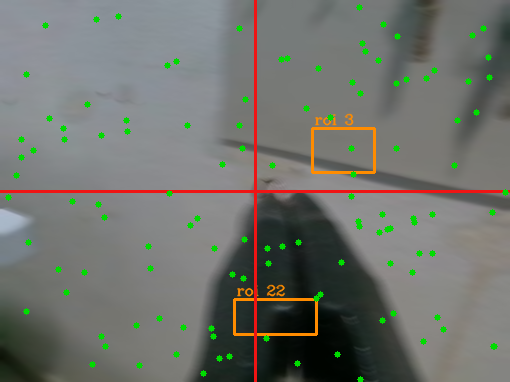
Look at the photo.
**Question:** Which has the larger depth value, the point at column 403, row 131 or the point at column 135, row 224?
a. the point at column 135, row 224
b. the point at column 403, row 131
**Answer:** a. the point at column 135, row 224

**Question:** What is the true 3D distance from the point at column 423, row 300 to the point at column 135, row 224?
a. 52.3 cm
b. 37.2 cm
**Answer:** b. 37.2 cm

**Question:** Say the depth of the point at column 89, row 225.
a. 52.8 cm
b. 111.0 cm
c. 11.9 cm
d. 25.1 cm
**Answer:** a. 52.8 cm

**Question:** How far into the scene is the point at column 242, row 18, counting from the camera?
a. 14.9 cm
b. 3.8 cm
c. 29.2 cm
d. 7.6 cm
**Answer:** c. 29.2 cm

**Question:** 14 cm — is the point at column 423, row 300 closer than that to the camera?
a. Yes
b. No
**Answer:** b. No

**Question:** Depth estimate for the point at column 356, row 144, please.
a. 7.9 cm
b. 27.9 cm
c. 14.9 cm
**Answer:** b. 27.9 cm

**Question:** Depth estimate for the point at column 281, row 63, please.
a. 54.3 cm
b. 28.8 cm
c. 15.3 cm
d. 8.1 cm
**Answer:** b. 28.8 cm

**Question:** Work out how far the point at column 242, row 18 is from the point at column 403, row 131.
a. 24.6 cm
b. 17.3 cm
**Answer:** b. 17.3 cm

